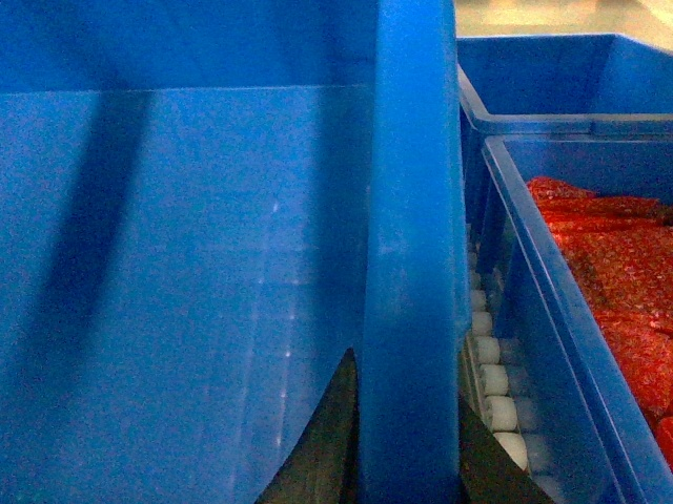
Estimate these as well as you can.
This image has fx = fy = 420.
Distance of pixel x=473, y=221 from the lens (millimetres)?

~488 millimetres

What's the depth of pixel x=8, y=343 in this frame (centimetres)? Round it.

~25 centimetres

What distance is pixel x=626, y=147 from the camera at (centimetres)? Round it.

~44 centimetres

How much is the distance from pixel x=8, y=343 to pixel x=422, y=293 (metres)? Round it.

~0.28 metres

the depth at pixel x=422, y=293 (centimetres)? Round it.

~7 centimetres

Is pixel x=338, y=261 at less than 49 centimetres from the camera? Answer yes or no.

Yes

